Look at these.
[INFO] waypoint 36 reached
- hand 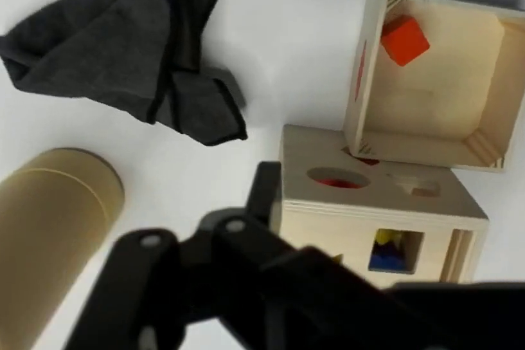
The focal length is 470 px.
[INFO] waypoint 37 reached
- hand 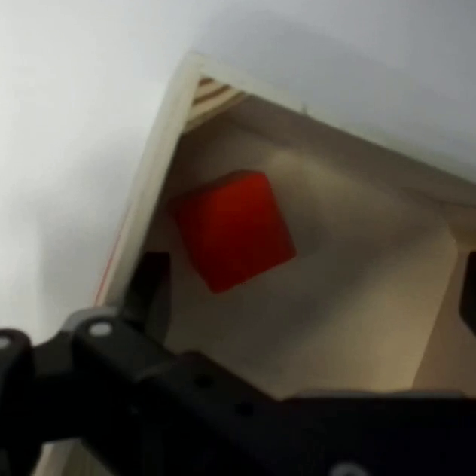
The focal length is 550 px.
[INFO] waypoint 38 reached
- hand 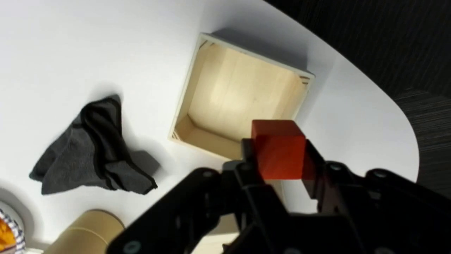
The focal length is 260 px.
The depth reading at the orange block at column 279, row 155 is 6 inches.
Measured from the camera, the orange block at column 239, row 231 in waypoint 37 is 7 inches away.
